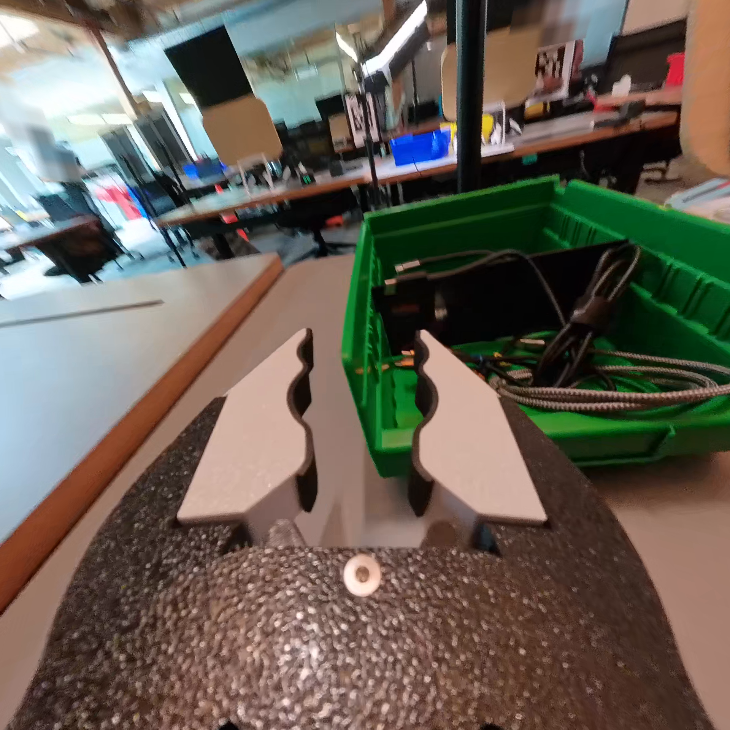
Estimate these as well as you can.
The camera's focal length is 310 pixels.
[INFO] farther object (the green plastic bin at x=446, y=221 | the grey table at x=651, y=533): green plastic bin
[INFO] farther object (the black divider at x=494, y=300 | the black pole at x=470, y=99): black pole
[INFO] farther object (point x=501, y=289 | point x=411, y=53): point x=411, y=53
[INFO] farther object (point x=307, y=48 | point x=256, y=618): point x=307, y=48
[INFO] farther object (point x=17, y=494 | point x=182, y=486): point x=17, y=494
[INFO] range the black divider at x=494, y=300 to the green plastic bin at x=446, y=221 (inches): 5.8
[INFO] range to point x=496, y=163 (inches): 55.0
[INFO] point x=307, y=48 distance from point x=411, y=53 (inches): 202.4
